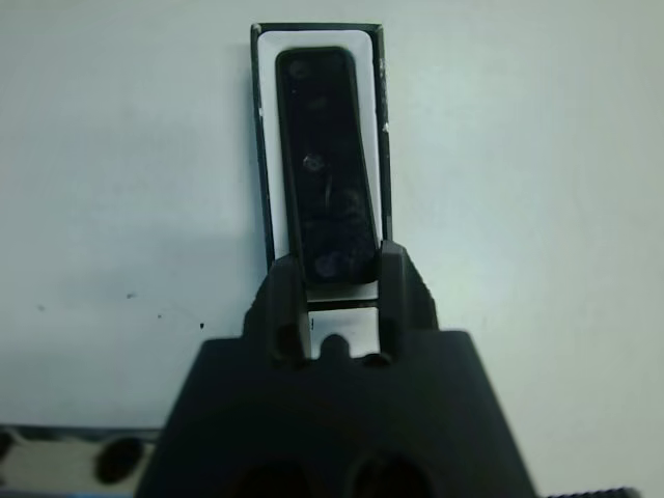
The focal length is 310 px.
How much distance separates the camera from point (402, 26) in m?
0.139

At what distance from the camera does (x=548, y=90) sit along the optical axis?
0.479 ft

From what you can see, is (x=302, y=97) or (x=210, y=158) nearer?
(x=302, y=97)

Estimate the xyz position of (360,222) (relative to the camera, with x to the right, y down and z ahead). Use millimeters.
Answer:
(6, -16, 112)

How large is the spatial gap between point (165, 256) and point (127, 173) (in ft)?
0.124

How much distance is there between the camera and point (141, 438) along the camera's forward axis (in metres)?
0.134

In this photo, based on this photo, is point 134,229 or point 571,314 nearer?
point 134,229

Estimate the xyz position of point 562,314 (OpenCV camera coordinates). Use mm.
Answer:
(110, 24, 153)

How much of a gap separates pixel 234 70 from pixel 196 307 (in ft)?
0.340

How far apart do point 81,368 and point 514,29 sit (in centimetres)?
24.9

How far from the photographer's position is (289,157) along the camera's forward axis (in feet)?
0.366

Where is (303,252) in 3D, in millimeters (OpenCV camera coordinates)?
(-14, -5, 111)

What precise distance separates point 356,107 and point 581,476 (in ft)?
0.709

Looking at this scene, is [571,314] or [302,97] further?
[571,314]

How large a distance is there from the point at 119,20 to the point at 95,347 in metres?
0.139

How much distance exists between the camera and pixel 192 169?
0.432 feet

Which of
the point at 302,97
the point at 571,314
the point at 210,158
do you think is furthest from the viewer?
the point at 571,314

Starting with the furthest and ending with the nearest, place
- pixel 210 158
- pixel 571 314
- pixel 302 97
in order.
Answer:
pixel 571 314, pixel 210 158, pixel 302 97

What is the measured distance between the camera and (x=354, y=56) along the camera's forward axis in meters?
0.115

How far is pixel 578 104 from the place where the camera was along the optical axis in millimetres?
148

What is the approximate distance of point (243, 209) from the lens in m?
0.135

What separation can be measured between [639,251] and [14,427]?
0.310 metres

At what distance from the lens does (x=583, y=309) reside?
0.154 metres
